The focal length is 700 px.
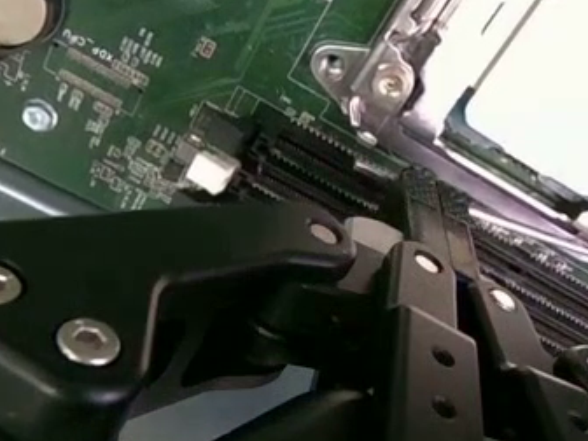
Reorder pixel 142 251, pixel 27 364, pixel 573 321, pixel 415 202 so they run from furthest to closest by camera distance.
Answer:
pixel 573 321 → pixel 415 202 → pixel 142 251 → pixel 27 364

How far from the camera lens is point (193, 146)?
164 millimetres

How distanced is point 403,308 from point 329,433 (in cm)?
2.4

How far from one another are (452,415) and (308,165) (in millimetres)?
92

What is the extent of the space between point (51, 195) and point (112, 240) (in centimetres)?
9.6

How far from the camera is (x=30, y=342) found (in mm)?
71

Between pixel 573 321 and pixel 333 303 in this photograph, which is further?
pixel 573 321

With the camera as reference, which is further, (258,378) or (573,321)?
(573,321)

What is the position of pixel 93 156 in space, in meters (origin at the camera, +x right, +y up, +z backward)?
(-0.048, 0.015, -0.174)

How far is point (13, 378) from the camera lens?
6.9cm

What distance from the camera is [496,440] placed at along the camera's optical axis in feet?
0.297

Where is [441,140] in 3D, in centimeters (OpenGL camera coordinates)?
(3.3, 1.8, -15.5)

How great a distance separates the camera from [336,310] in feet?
0.355

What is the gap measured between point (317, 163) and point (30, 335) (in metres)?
0.099

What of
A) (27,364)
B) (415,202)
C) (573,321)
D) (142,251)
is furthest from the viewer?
(573,321)

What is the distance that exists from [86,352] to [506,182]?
11.4 cm

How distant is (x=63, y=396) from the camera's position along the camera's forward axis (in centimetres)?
6.8

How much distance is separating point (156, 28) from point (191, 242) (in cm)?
7.6

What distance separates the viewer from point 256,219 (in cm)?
10.9

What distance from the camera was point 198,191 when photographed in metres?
0.159

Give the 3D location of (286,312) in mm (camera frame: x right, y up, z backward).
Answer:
(-1, -14, -106)

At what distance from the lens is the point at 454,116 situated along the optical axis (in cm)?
15.2

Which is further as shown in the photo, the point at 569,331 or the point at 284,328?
the point at 569,331
